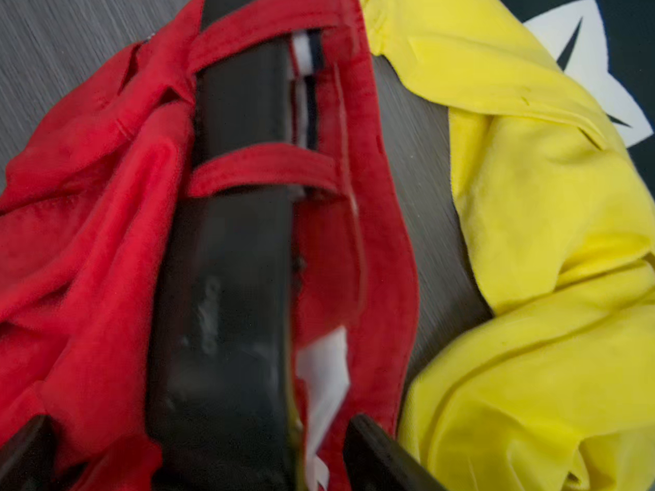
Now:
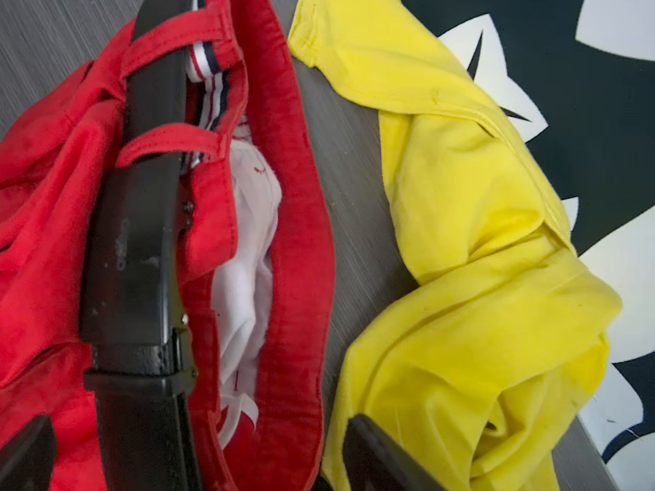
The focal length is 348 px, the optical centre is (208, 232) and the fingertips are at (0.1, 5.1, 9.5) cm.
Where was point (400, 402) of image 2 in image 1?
[473, 448]
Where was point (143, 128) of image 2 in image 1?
[226, 145]
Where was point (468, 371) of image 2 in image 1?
[552, 416]
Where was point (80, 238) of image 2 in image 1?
[147, 301]
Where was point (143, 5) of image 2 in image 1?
out of view
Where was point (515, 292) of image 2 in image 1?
[620, 332]
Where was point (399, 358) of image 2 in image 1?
[470, 396]
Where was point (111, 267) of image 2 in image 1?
[193, 345]
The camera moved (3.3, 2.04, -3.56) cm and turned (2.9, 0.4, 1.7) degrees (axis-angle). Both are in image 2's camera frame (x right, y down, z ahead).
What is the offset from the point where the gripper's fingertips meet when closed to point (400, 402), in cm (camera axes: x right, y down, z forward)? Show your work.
Same point in image 1: (473, 448)
Lens distortion: small
Without the rotation = (473, 448) rotated by (-2.9, -0.4, -1.7) degrees = (485, 464)
Parallax in x = 485 − 400 = 85 px
Pixels from centre = 485 − 208 = 277 px
Depth = (focal length × move right − pixels from centre × move ahead) / parallax = (348 × 3.3 − 277 × (-3.56)) / 85 = (1148.4 − (-986.12)) / 85 = 2134.52 / 85 = 25.1 cm
Right of the camera ≈ 13.8 cm
Down from the camera ≈ 11.5 cm
From the fingertips = (right, down, depth) − fingertips = (13.8, 11.5, 25.1) − (0.1, 5.1, 9.5) = (13.7, 6.4, 15.6) cm
Between the fingers? no
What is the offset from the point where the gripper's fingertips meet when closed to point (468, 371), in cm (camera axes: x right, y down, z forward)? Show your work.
Same point in image 1: (552, 416)
Lens distortion: small
Without the rotation = (552, 416) rotated by (-2.9, -0.4, -1.7) degrees = (562, 427)
Parallax in x = 562 − 468 = 94 px
Pixels from centre = 562 − 208 = 354 px
Depth = (focal length × move right − pixels from centre × move ahead) / parallax = (348 × 3.3 − 354 × (-3.56)) / 94 = (1148.4 − (-1260.24)) / 94 = 2408.64 / 94 = 25.6 cm
Right of the camera ≈ 19.2 cm
Down from the camera ≈ 9.5 cm
From the fingertips = (right, down, depth) − fingertips = (19.2, 9.5, 25.6) − (0.1, 5.1, 9.5) = (19.1, 4.4, 16.1) cm
Between the fingers? no
